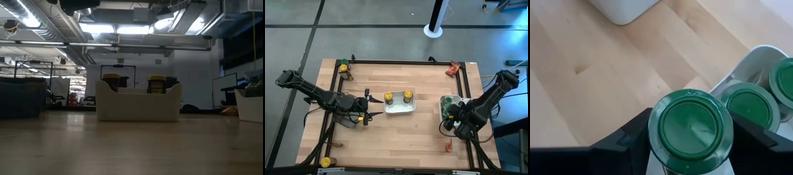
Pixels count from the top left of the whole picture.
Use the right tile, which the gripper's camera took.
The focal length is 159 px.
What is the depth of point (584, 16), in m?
0.257
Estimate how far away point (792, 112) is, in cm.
12.5
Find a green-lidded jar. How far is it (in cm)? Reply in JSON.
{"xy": [690, 127], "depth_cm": 7.8}
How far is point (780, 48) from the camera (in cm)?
24.8
